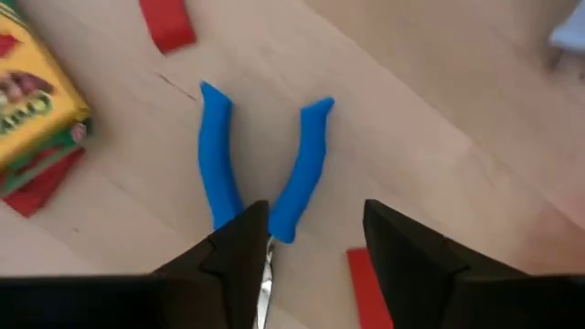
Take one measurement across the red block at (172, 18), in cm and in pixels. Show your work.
Real size ≈ 2.0 cm
Edge pixels: (149, 27), (187, 14)
Apparent size = √((187 − 149)² + (27 − 14)²) = 40 px
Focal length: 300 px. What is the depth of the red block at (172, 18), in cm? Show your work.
Distance from the camera = focal length × real size / apparent size = 300 × 2.0 / 40 = 15.0 cm
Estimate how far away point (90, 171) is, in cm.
16.3
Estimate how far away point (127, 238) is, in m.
0.168
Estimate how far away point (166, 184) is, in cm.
16.3
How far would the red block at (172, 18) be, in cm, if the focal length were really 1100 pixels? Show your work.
Distance from the camera = focal length × real size / apparent size = 1100 × 2.0 / 40 = 55.0 cm
